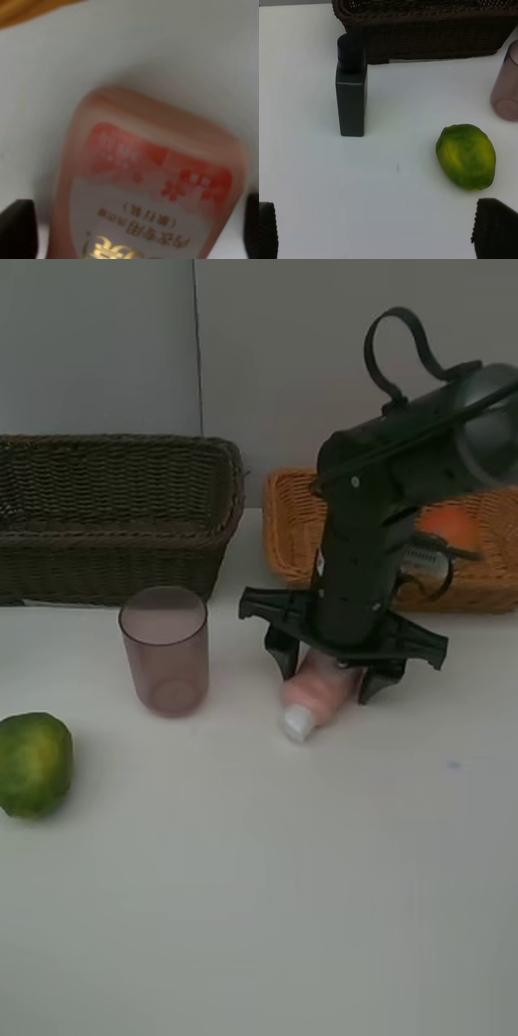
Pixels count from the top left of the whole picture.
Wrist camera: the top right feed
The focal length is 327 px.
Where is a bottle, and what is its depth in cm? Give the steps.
Pixel: (351, 91)
Opposite edges: (335, 84), (366, 84)
Apparent span = 366 − 335 = 31 px
Physical span ≈ 3.5 cm
Depth = focal length × physical span / apparent span = 327 × 3.5 / 31 = 36.9 cm
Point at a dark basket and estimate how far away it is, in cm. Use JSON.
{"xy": [428, 27], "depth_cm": 48.1}
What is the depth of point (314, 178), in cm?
41.7
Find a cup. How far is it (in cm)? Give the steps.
Pixel: (513, 86)
Opposite edges: (512, 42), (512, 121)
Apparent span = 121 − 42 = 79 px
Physical span ≈ 10.9 cm
Depth = focal length × physical span / apparent span = 327 × 10.9 / 79 = 45.1 cm
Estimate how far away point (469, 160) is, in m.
0.38
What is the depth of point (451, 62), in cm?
55.0
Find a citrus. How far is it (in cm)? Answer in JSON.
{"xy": [465, 156], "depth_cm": 37.9}
